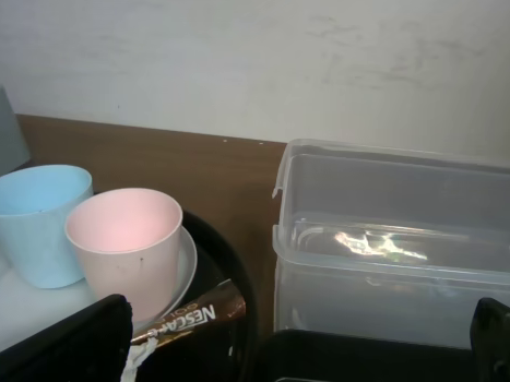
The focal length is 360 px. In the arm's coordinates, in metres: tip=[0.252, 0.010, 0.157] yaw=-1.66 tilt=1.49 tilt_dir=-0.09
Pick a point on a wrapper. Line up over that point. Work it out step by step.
Wrapper: pixel (188, 318)
Spot straight below the gripper: below the image
Error right in the image ≈ -0.072 m
Error up in the image ≈ 0.116 m
Image right, in the arm's axes = (cos(yaw), sin(yaw)) = (cos(-1.66), sin(-1.66)) = (-0.089, -0.996)
Image up, in the arm's axes = (-sin(yaw), cos(yaw)) = (0.996, -0.089)
Move = error right × image right + error up × image up = -0.072 × (-0.089, -0.996) + 0.116 × (0.996, -0.089) = (0.122, 0.061) m
New position = tip + move = (0.252, 0.010) + (0.122, 0.061) = (0.374, 0.071) m
Distance to move = √(0.122² + 0.061²) = 0.136 m
Lined up already (within 0.02 m)? 0.136 ≥ 0.02, so no
